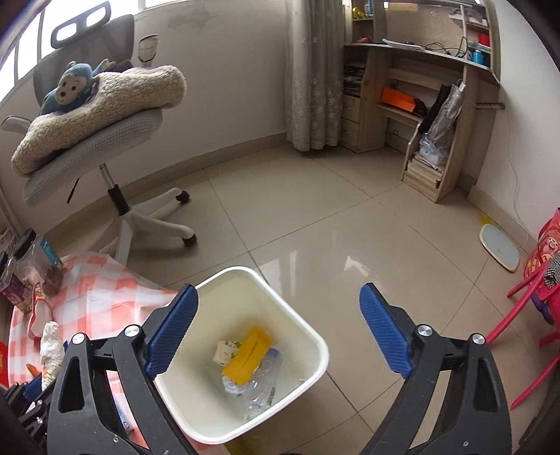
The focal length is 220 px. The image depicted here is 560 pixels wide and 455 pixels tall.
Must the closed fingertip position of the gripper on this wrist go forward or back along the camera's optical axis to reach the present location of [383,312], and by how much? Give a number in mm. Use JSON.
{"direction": "back", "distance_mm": 51}

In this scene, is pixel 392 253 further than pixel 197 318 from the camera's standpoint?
Yes

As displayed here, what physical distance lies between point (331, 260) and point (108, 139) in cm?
71.7

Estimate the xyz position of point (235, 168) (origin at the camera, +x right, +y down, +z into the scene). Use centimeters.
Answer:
(-25.4, -34.4, 118.5)

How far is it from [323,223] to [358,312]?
1.219 feet

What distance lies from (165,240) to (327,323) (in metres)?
0.676

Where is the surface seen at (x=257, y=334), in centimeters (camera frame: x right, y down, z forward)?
(-5.0, 23.2, 43.1)

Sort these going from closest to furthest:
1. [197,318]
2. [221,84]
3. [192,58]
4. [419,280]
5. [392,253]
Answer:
[197,318] < [419,280] < [392,253] < [192,58] < [221,84]

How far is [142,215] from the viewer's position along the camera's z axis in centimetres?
69.6

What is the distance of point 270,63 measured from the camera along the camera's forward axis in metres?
1.005

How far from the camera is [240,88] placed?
1.036 m

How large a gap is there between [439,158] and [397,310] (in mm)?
1046

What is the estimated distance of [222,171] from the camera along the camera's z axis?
1172 millimetres

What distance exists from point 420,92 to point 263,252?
128.2 cm

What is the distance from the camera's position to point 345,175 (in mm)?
1057

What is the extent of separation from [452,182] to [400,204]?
0.390m

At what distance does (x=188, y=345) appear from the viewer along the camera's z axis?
35.7 cm

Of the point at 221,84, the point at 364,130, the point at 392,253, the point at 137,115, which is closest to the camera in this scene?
the point at 137,115

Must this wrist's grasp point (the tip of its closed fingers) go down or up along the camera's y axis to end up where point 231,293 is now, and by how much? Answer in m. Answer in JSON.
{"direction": "down", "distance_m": 0.075}

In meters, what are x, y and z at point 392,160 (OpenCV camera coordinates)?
(0.716, -0.432, 1.194)

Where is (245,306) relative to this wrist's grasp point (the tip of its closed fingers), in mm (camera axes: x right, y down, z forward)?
(-67, 108, 255)

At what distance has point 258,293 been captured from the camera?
1.136 ft

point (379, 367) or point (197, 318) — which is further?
point (379, 367)

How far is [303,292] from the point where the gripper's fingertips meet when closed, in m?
0.498

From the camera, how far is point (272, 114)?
4.034 ft

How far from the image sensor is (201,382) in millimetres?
337

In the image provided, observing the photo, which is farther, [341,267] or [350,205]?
[350,205]
